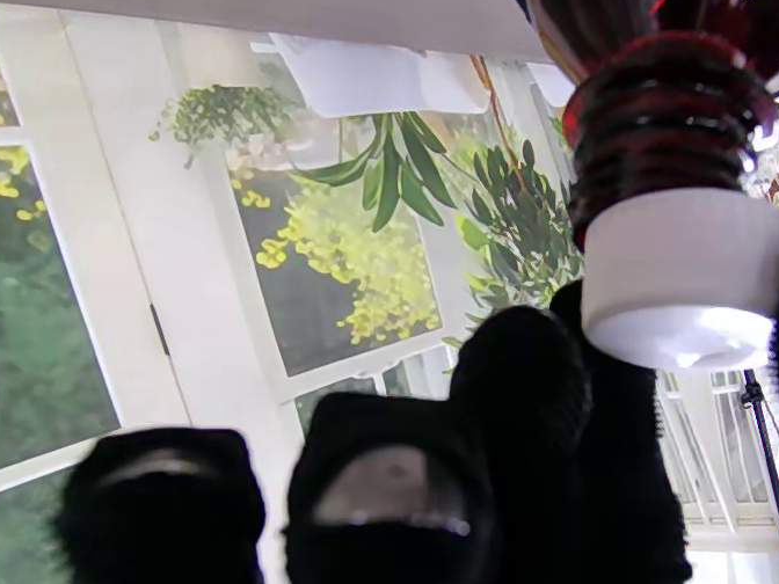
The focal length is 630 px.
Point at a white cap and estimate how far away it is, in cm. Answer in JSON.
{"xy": [686, 276], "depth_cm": 8.1}
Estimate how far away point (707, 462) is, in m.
1.193
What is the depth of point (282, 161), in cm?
54.7
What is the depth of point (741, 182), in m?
0.089
